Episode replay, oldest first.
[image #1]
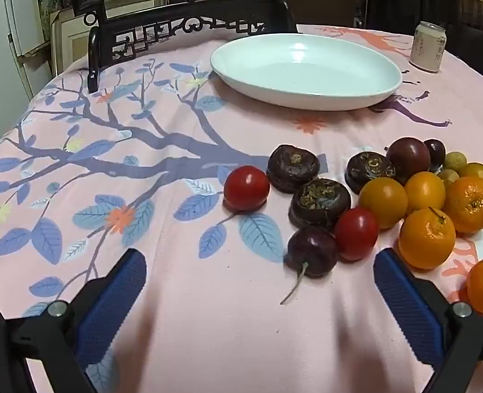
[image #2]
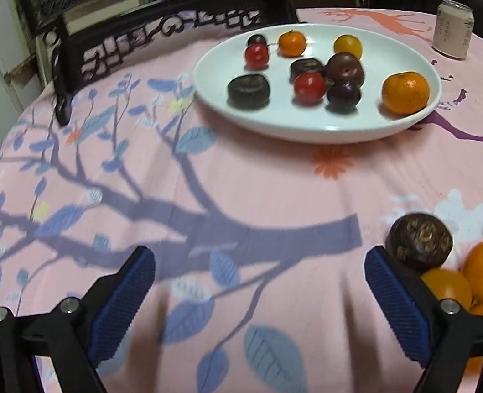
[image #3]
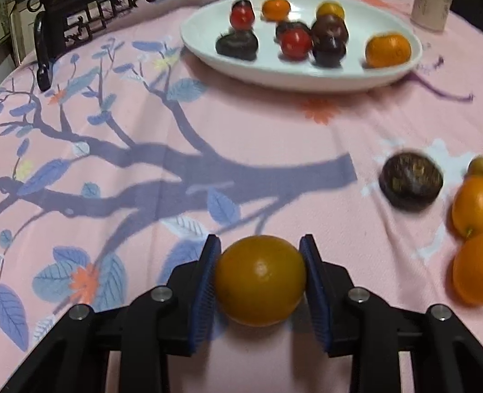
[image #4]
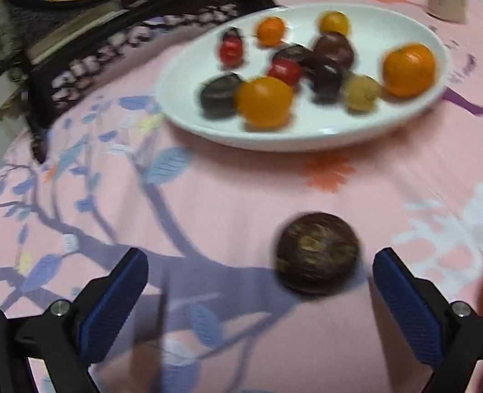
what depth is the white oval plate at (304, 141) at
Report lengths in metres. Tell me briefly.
0.139 m from the camera.
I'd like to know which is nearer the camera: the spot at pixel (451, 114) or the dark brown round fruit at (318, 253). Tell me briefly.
The closer one is the dark brown round fruit at (318, 253).
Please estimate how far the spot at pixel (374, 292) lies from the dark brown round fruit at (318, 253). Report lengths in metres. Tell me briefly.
It comes to 0.036 m.
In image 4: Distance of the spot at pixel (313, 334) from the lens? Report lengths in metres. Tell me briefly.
About 0.113 m from the camera.
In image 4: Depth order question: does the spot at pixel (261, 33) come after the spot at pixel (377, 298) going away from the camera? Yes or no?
Yes.
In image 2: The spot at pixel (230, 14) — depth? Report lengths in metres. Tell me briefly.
Estimated at 0.373 m.
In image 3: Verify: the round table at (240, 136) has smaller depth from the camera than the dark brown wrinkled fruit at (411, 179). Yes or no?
No.
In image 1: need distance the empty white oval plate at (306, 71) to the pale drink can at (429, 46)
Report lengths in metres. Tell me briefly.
Best guess: 0.262 m.
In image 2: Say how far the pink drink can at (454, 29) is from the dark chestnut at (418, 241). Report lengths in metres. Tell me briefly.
About 0.378 m, straight-line.
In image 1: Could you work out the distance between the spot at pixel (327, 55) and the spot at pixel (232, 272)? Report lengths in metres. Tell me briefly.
Looks like 0.383 m.
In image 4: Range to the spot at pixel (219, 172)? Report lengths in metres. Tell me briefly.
Approximately 0.185 m.
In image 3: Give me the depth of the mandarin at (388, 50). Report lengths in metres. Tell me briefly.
The depth is 0.196 m.
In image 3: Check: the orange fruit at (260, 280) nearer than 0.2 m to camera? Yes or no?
Yes.
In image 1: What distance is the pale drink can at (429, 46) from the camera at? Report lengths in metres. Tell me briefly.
Somewhere near 0.368 m.
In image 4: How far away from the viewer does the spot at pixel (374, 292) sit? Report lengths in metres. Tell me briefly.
Estimated at 0.115 m.
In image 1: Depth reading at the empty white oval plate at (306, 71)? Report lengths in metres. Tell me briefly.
It's roughly 0.358 m from the lens.
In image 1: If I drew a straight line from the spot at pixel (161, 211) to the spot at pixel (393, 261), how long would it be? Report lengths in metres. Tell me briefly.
About 0.158 m, straight-line.
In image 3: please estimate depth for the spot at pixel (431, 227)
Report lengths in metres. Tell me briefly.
I'd say 0.140 m.
